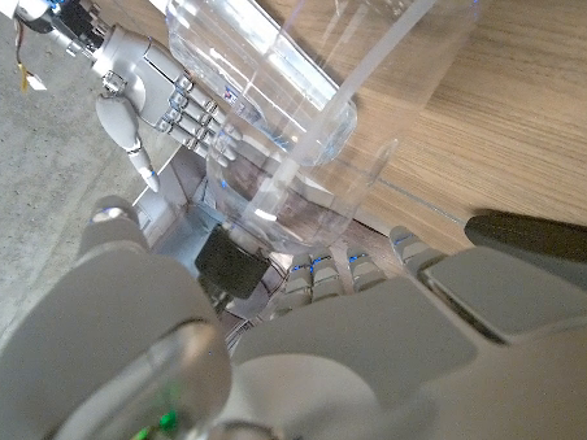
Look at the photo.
how far is pixel column 553, row 212 from pixel column 438, row 194 in real life
Use centimetres. 12.2 cm
Please tell me the depth of pixel column 451, row 245 as seen from the camera. Use centimetres. 54.9 cm
How far does pixel column 253, row 226 lie from the point of view of this shot (centimetres)? 11.4 cm
Depth-wise, pixel column 438, row 194 or pixel column 51, row 227: which comes first? pixel column 438, row 194
Which is farther away in this picture, pixel column 427, row 161 or pixel column 234, row 277? pixel column 427, row 161
Quick sanity check: pixel column 553, row 212 more than 10 cm out from the camera? yes
Please estimate how far pixel column 51, row 227 lies from pixel column 427, row 161. Use centimetres. 96.4 cm
